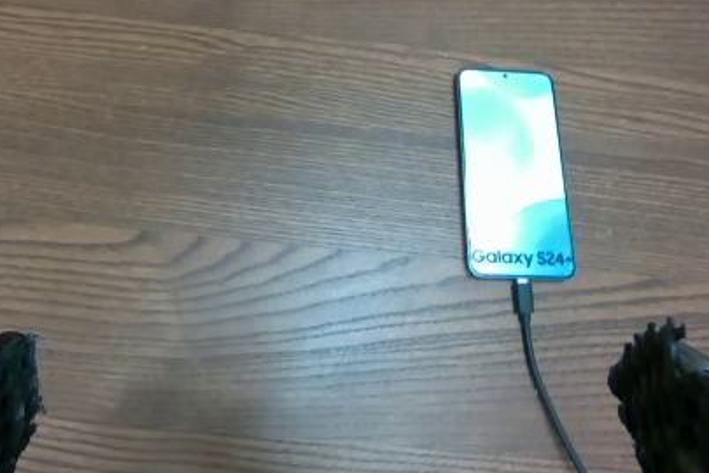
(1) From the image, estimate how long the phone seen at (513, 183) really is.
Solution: It's about 15.5 centimeters long.
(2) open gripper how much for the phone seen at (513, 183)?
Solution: Probably around 7.4 centimeters.
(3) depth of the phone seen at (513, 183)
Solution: Approximately 40.6 centimeters.
